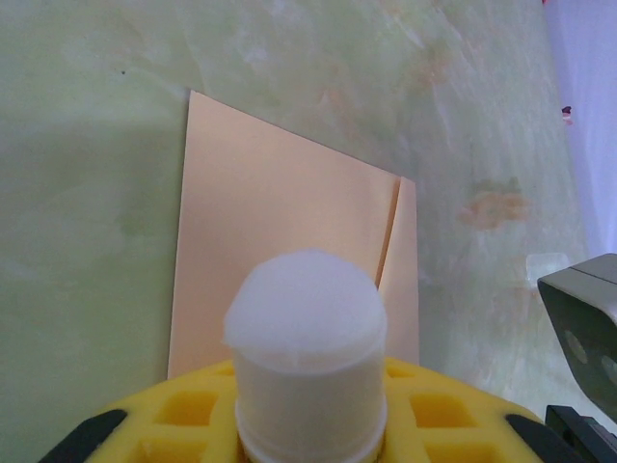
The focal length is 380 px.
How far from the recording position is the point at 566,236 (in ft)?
1.381

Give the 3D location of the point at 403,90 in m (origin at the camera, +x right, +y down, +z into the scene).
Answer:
(0.047, -0.070, 0.189)

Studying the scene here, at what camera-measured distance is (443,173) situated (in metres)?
0.210

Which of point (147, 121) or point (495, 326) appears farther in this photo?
point (495, 326)

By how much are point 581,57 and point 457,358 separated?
1.800 ft

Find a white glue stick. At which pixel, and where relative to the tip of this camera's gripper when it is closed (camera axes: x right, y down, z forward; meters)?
(307, 338), offset (-0.001, -0.016, -0.048)

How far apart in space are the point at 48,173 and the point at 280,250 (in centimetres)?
6.2

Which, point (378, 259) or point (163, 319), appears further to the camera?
point (378, 259)

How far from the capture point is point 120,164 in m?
0.086

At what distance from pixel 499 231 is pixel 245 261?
21.7cm

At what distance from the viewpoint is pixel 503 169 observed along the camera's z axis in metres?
0.288

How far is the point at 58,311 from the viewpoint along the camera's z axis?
0.073 meters

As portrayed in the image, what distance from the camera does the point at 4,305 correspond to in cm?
6.8

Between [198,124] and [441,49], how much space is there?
0.191m

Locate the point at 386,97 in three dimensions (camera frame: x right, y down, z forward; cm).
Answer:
(3.6, -6.2, 17.5)

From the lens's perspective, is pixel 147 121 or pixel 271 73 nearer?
pixel 147 121

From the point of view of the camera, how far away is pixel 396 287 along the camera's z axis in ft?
0.519

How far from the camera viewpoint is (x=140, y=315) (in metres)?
0.084
